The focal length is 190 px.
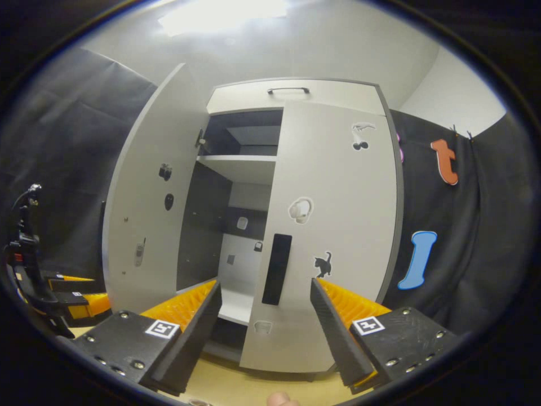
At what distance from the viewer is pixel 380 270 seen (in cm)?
28.8

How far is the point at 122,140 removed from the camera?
51.5 centimetres

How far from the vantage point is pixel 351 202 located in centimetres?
31.7

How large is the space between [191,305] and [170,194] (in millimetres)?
330

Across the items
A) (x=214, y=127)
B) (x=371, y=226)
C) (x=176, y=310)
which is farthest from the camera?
(x=214, y=127)

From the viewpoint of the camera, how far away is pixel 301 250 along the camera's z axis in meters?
0.31

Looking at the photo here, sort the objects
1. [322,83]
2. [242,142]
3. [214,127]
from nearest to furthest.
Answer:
[322,83], [214,127], [242,142]

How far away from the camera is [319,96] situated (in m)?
0.41

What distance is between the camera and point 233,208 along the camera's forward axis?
71.8 cm

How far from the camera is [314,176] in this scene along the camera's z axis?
33.5 cm

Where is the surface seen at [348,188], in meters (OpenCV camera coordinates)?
(0.149, -0.031, 0.322)

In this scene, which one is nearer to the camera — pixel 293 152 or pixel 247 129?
pixel 293 152

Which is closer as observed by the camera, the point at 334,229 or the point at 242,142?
the point at 334,229

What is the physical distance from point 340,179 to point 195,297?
1.040ft

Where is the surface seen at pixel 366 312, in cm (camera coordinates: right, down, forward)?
(6.2, 7.8, 8.4)

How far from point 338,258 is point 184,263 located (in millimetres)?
409

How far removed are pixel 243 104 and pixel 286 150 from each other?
263 millimetres

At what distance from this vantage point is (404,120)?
2.122 feet

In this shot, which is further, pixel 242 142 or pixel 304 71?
pixel 304 71

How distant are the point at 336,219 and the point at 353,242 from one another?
6.0 centimetres

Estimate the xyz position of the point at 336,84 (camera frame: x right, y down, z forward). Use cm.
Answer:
(20.0, -39.7, 40.6)

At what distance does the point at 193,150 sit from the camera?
428 millimetres

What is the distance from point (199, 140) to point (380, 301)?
62.9cm
